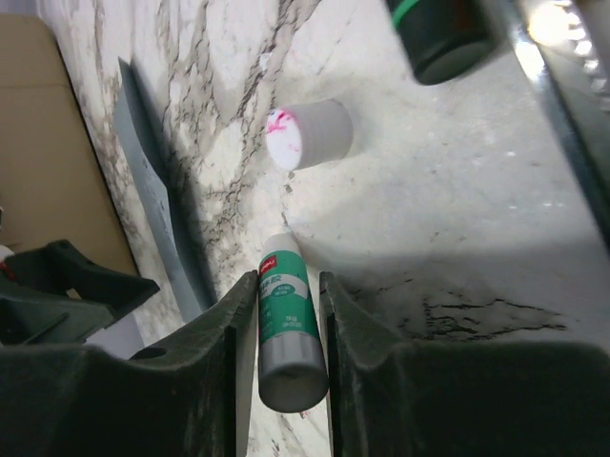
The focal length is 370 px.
Of pixel 285,248 and the white cap at 310,136, the one in front from the camera's view is the white cap at 310,136.
Of the glue stick at 287,328 and pixel 81,75, the one in front from the camera's view is the glue stick at 287,328.
Of pixel 204,200 and pixel 454,214, the one in front from the camera's view is pixel 454,214.
Of pixel 119,223 and pixel 213,22, the one in front from the camera's view is pixel 213,22.
The camera depth at pixel 398,158 is 10.7 cm.
As the crow flies, the glue stick at 287,328 to pixel 119,223 is 50.4 cm.
The estimated distance from pixel 213,22 to the white cap at 310,136 is 10.1 cm.
Pixel 204,200 and pixel 398,158 sit about 16.3 cm from each other.
